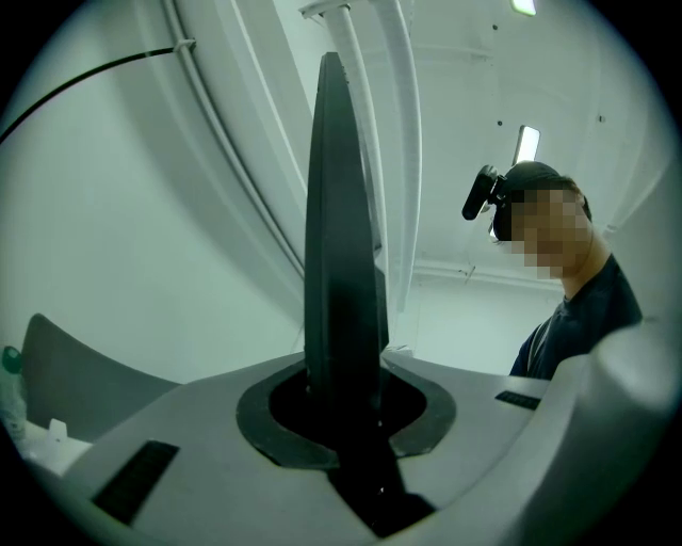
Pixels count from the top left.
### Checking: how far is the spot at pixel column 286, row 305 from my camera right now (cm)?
97.6cm.

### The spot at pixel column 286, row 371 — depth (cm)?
7.4cm.

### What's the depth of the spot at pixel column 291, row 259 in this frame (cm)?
100.8cm.

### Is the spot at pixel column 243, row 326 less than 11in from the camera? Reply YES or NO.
NO.

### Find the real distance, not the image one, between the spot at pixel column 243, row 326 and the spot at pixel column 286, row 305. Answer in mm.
329mm.

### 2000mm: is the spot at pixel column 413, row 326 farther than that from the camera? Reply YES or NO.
NO.

